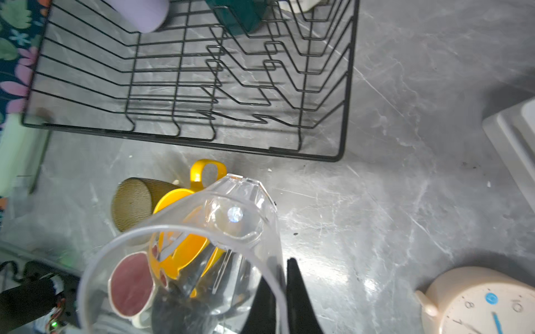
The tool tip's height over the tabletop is 18.7cm.
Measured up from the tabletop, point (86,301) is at 22.3cm.
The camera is 28.3cm above the tabletop.
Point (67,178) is 0.0cm above the tabletop.
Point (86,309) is 22.3cm above the tabletop.
